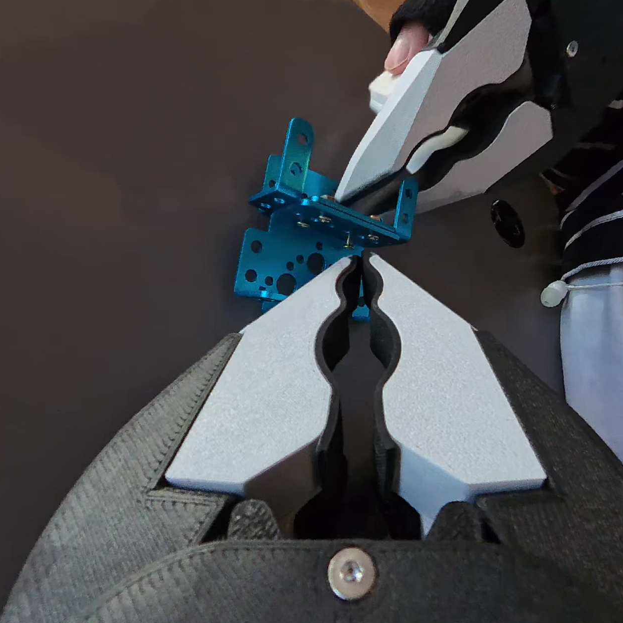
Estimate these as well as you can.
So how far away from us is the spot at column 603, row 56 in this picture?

15.3 cm or so.

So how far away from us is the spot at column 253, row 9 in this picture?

18.8 cm or so.

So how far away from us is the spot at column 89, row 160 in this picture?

13.4 cm or so.

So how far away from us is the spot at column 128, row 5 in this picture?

15.6 cm or so.

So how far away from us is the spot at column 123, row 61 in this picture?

14.9 cm or so.

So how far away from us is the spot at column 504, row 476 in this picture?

6.3 cm or so.

